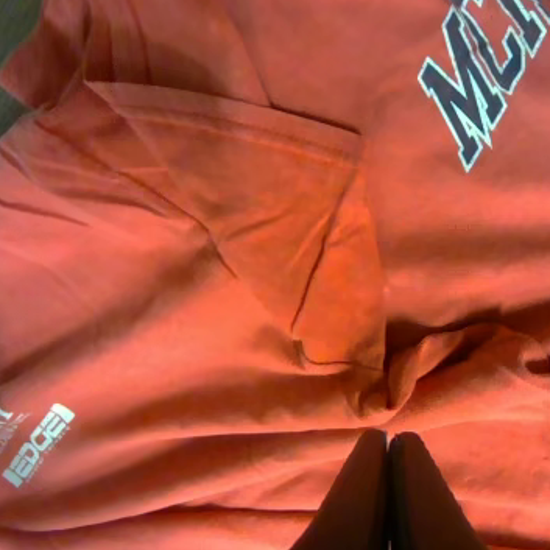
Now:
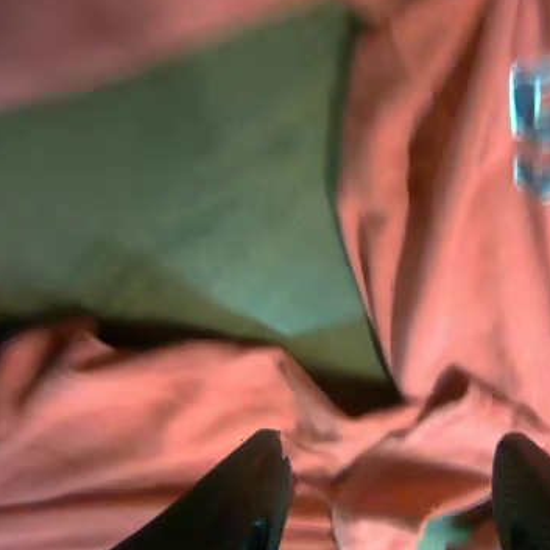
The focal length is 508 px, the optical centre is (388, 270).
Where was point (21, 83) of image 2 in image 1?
[200, 280]
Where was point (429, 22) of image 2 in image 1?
[472, 272]
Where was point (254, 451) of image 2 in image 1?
on the gripper
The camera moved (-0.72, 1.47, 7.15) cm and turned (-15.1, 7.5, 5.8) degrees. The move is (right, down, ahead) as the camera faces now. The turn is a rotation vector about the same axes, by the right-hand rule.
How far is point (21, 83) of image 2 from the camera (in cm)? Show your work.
Match in image 1: (200, 280)
Lens distortion: small
With the camera's turn undone = (200, 280) rotated by (15.1, -7.5, -5.8) degrees = (109, 165)
Shift in x = 109 − 21 = 88 px
Pixels from centre = 109 − 388 = -279 px
Depth = (focal length × move right − pixels from centre × move ahead) ÷ shift = (508 × (-0.72) − (-279) × 7.15) ÷ 88 = (-365.76 − (-1994.85)) ÷ 88 = 1629.09 ÷ 88 = 18.5 cm
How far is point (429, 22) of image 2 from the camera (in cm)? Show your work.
Match in image 1: (472, 272)
Lens distortion: small
With the camera's turn undone = (472, 272) rotated by (15.1, -7.5, -5.8) degrees = (399, 131)
Shift in y = 131 − 22 = 109 px
Pixels from centre = 131 − 270 = -139 px
Depth = (focal length × move down − pixels from centre × move ahead) ÷ shift = (508 × 1.47 − (-139) × 7.15) ÷ 109 = (746.76 − (-993.85)) ÷ 109 = 1740.61 ÷ 109 = 16.0 cm
